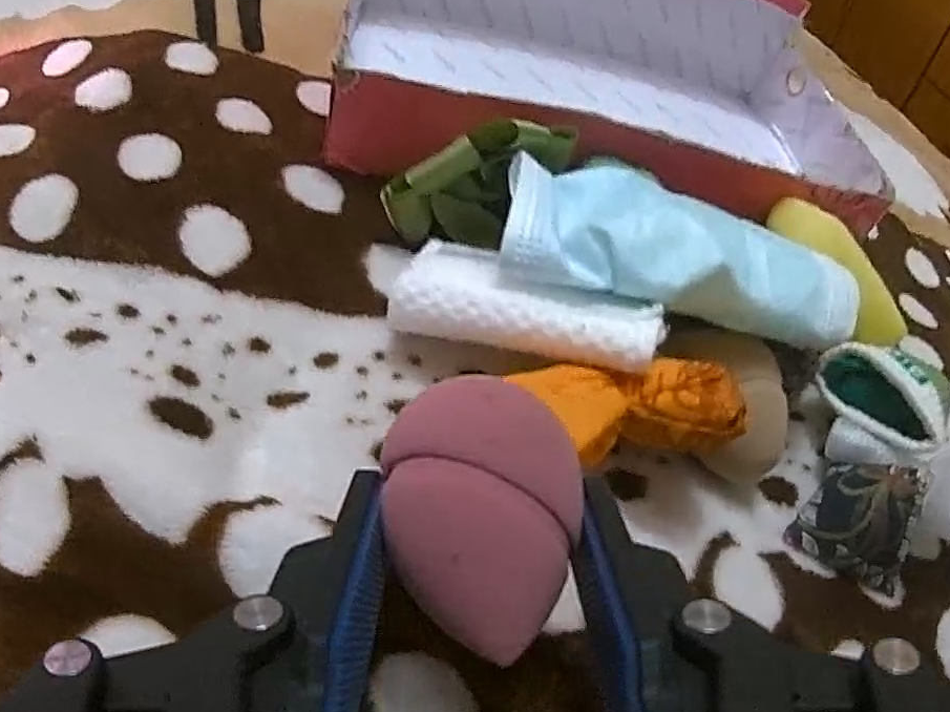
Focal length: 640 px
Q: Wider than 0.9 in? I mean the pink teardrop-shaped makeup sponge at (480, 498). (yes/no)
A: yes
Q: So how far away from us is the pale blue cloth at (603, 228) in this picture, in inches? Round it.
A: roughly 7 in
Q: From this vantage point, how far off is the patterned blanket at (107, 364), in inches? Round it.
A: roughly 6 in
